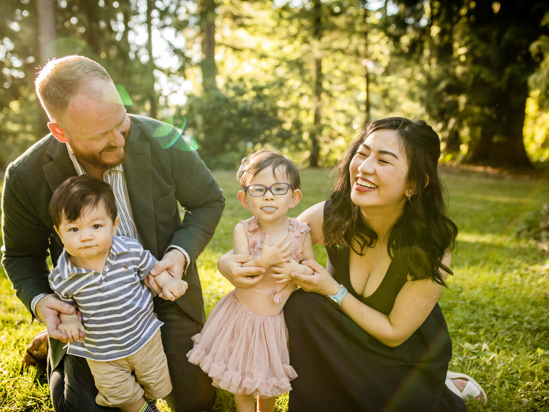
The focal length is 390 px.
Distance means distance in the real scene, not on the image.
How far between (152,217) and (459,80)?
10935mm

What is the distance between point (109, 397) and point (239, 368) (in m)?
0.71

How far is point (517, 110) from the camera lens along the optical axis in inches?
442

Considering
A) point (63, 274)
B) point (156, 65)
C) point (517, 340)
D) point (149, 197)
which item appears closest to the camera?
point (63, 274)

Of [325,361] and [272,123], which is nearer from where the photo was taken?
[325,361]

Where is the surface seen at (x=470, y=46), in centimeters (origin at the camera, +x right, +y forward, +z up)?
(510, 1001, 413)

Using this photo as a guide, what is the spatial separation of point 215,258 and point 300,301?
2.70 m

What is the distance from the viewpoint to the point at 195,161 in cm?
256

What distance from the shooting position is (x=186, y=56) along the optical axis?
1332 centimetres

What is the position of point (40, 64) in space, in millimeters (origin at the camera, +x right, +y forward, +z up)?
(-6424, 10821, 3884)

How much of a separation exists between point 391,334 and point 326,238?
25.7 inches

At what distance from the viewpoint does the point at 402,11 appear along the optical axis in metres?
11.1

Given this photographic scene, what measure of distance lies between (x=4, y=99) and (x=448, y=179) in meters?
14.2

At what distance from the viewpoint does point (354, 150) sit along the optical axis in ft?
7.59

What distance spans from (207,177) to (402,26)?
10.8 m

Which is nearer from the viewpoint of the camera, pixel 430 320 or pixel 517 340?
pixel 430 320

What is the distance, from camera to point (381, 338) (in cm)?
204

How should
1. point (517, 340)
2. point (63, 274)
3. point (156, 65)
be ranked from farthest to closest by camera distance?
1. point (156, 65)
2. point (517, 340)
3. point (63, 274)

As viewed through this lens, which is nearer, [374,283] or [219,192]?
[374,283]

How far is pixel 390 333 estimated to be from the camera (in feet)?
6.61

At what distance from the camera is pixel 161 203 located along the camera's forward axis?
7.88 feet

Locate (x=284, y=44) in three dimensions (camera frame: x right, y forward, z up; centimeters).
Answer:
(46, 1782, 741)

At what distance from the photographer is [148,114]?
13.3m
